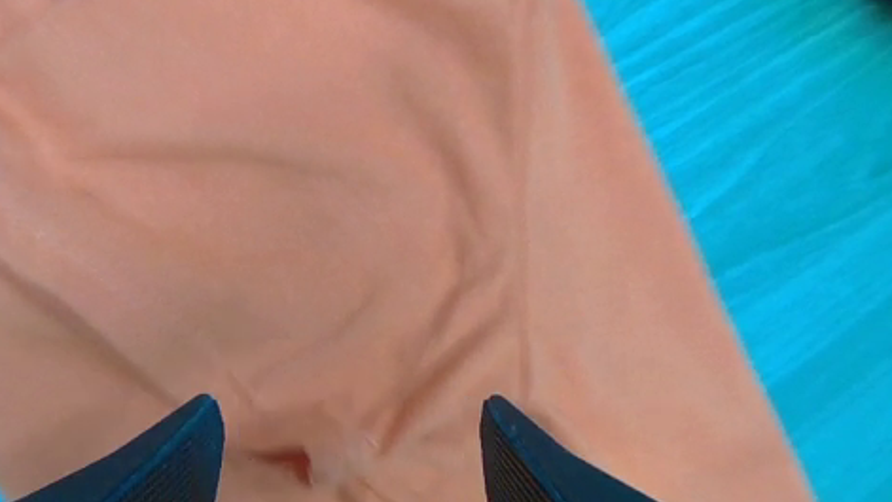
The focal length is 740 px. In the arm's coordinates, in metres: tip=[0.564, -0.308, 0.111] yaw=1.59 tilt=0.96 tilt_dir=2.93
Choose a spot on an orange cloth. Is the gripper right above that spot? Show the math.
Orange cloth: at (273, 137)
Going straight down, the gripper lands at: (276, 393)
Gap right in the picture ≈ -0.003 m
Gap up in the picture ≈ 0.077 m
Picture right, in the arm's axes = (cos(yaw), sin(yaw)) = (cos(1.59), sin(1.59)) = (-0.019, 1.000)
Picture up, in the arm's axes = (-sin(yaw), cos(yaw)) = (-1.000, -0.019)
Move = gap right × picture right + gap up × picture up = -0.003 × (-0.019, 1.000) + 0.077 × (-1.000, -0.019) = (-0.077, -0.004) m
Target = tip + move = (0.564, -0.308) + (-0.077, -0.004) = (0.487, -0.312) m
Distance to move = √((-0.077)² + (-0.004)²) = 0.077 m
Lined up (within 0.02 m)? 0.077 ≥ 0.02, so no
